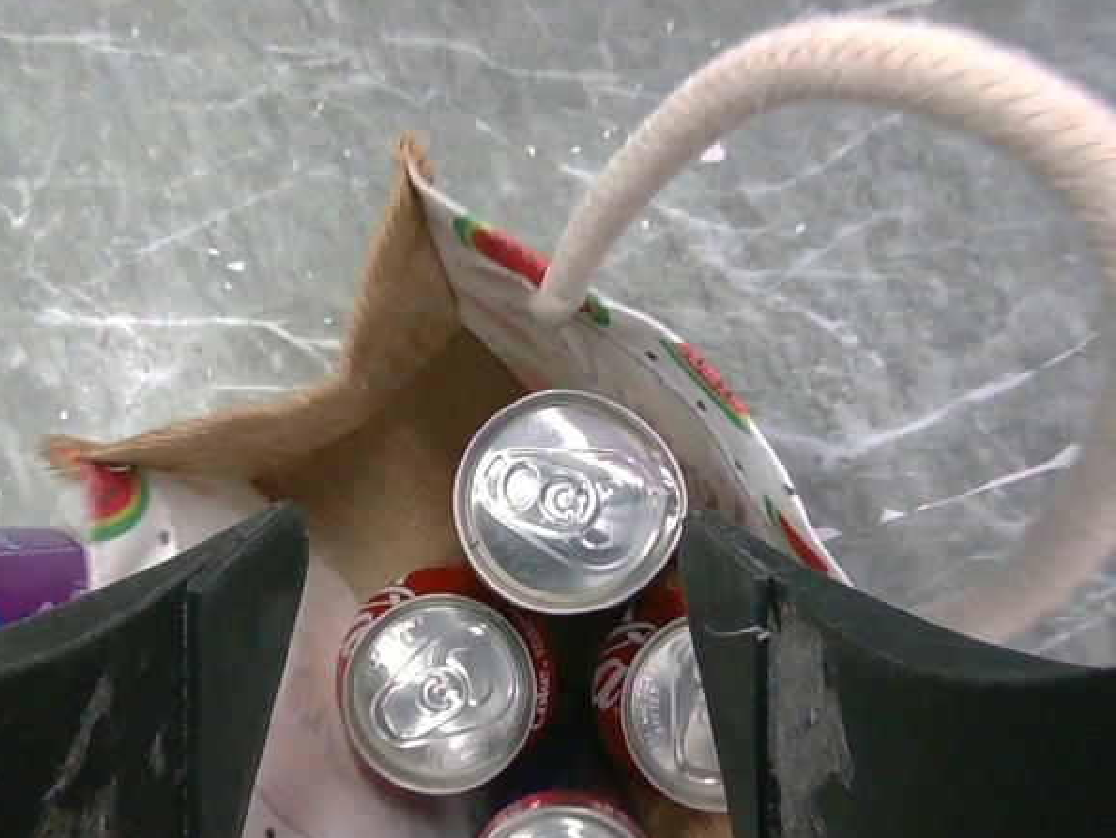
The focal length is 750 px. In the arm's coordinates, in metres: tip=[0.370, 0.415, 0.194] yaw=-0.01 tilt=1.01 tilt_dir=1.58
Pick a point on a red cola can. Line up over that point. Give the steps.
Red cola can: at (444, 671)
Spot straight below the gripper: (510, 514)
Offset right in the image ~ -0.019 m
Offset up in the image ~ -0.042 m
Image right, in the arm's axes = (cos(yaw), sin(yaw)) = (cos(-0.01), sin(-0.01)) = (1.000, -0.010)
Image up, in the arm's axes = (-sin(yaw), cos(yaw)) = (0.010, 1.000)
Move = offset right * image right + offset up * image up = -0.019 * (1.000, -0.010) + (-0.042) * (0.010, 1.000) = (-0.019, -0.042) m
Target = tip + move = (0.370, 0.415) + (-0.019, -0.042) = (0.351, 0.373) m
Distance to move = sqrt((-0.019)**2 + (-0.042)**2) = 0.046 m
Lined up already (within 0.02 m)? 0.046 >= 0.02, so no
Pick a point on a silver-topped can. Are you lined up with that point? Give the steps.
Silver-topped can: at (572, 501)
Spot straight below the gripper: (510, 514)
Offset right in the image ~ 0.015 m
Offset up in the image ~ 0.003 m
Image right, in the arm's axes = (cos(yaw), sin(yaw)) = (cos(-0.01), sin(-0.01)) = (1.000, -0.010)
Image up, in the arm's axes = (-sin(yaw), cos(yaw)) = (0.010, 1.000)
Move = offset right * image right + offset up * image up = 0.015 * (1.000, -0.010) + 0.003 * (0.010, 1.000) = (0.015, 0.003) m
Target = tip + move = (0.370, 0.415) + (0.015, 0.003) = (0.385, 0.418) m
Distance to move = sqrt(0.015**2 + 0.003**2) = 0.015 m
Lined up (within 0.02 m)? 0.015 < 0.02, so yes
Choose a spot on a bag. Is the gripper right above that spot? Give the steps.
Bag: at (357, 444)
Spot straight below the gripper: (510, 514)
Offset right in the image ~ -0.070 m
Offset up in the image ~ 0.030 m
Image right, in the arm's axes = (cos(yaw), sin(yaw)) = (cos(-0.01), sin(-0.01)) = (1.000, -0.010)
Image up, in the arm's axes = (-sin(yaw), cos(yaw)) = (0.010, 1.000)
Move = offset right * image right + offset up * image up = -0.070 * (1.000, -0.010) + 0.030 * (0.010, 1.000) = (-0.070, 0.031) m
Target = tip + move = (0.370, 0.415) + (-0.070, 0.031) = (0.300, 0.446) m
Distance to move = sqrt((-0.070)**2 + 0.031**2) = 0.077 m
Lined up (within 0.02 m)? 0.077 >= 0.02, so no
